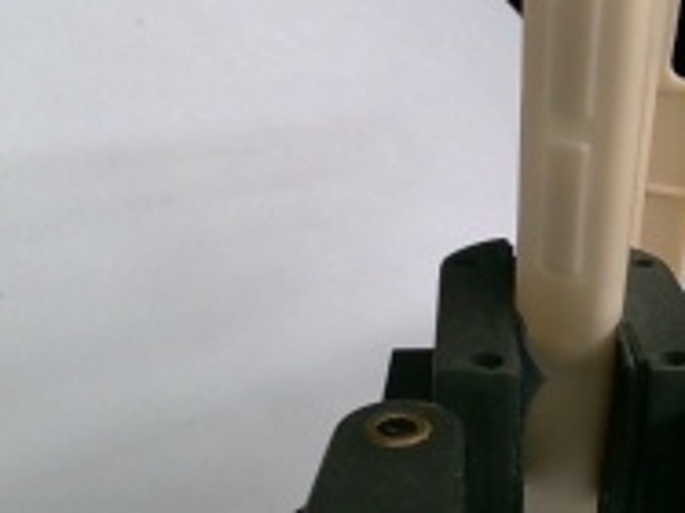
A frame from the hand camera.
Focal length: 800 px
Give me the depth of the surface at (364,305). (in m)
0.319 meters, roughly.
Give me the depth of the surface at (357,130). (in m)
0.392 meters, roughly.
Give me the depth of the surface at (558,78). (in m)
0.077 meters, roughly.
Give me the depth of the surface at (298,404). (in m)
0.274 meters, roughly.
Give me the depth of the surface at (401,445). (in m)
0.073 meters, roughly.
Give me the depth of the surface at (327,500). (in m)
0.066 meters, roughly.
